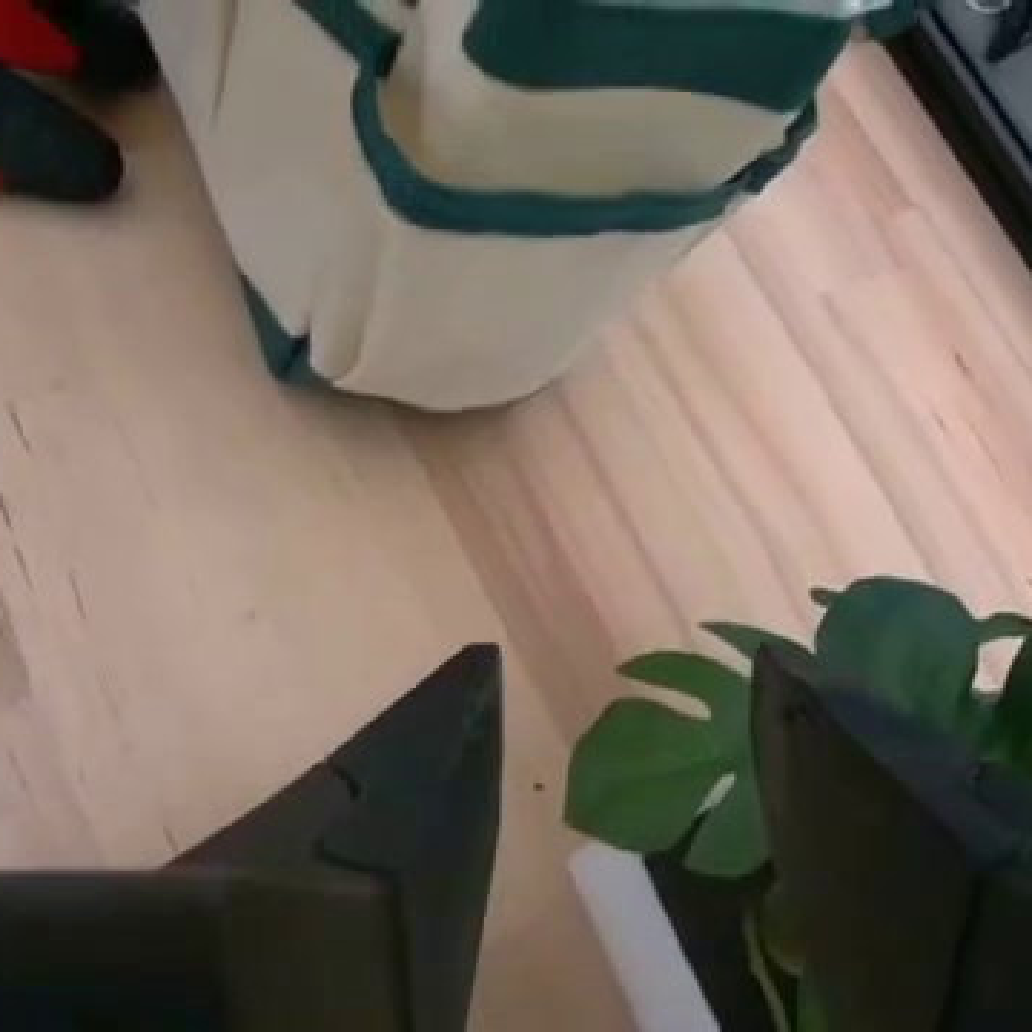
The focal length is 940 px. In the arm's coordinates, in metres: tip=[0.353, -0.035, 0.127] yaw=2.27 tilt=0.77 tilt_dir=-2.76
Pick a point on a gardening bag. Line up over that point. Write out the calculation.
Gardening bag: at (480, 156)
Going straight down, the gripper lands at: (428, 783)
Offset right in the picture ≈ -0.013 m, ignoring height (the point only appears right of the landing spot because of the viewpoint)
Offset up in the picture ≈ 0.101 m
Picture right, in the arm's axes = (cos(yaw), sin(yaw)) = (cos(2.27), sin(2.27)) = (-0.644, 0.765)
Picture up, in the arm's axes = (-sin(yaw), cos(yaw)) = (-0.765, -0.644)
Move = offset right × picture right + offset up × picture up = -0.013 × (-0.644, 0.765) + 0.101 × (-0.765, -0.644) = (-0.069, -0.075) m
New position = tip + move = (0.353, -0.035) + (-0.069, -0.075) = (0.284, -0.110) m
Distance to move = √((-0.069)² + (-0.075)²) = 0.102 m
Lined up before the move (within 0.02 m)? 0.102 ≥ 0.02, so no
